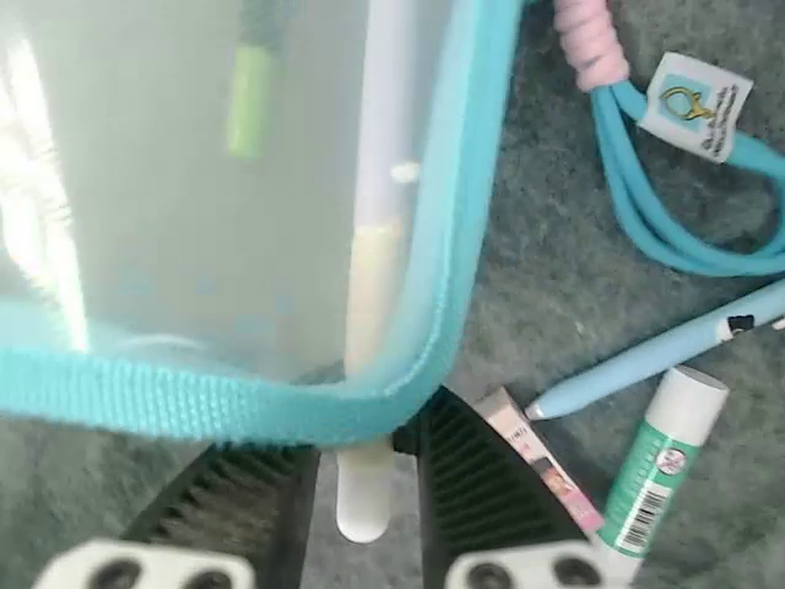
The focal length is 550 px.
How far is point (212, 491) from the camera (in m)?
0.09
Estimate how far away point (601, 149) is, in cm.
19.6
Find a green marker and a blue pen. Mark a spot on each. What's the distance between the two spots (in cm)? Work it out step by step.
Green marker: at (250, 98), depth ≈ 18.1 cm
Blue pen: at (664, 355), depth ≈ 19.9 cm
Offset in the image plane ≈ 16.7 cm
Depth offset = 19.9 − 18.1 = 1.8 cm
Straight-line distance = √(offset in the image plane² + depth offset²) = √(16.7² + 1.8²) = 16.8 cm
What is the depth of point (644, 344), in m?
0.20
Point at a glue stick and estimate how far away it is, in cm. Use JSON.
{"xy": [664, 460], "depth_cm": 19.9}
